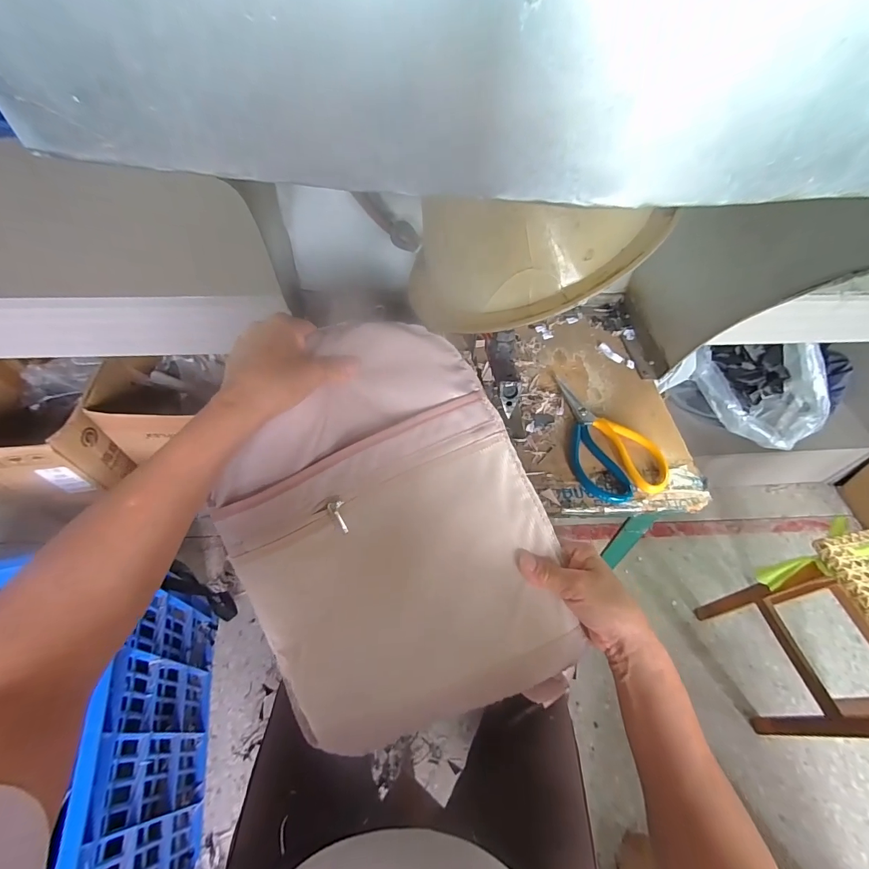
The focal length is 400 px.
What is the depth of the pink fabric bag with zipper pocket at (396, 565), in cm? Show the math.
Opposite edges: (320, 335), (480, 708)
Physical span ≈ 36.7 cm
Span in pixels = √((480 − 320)² + (708 − 335)²) = 406 px
Depth = focal length × physical span ÷ span in pixels = 400 × 36.7 ÷ 406 = 36.2 cm
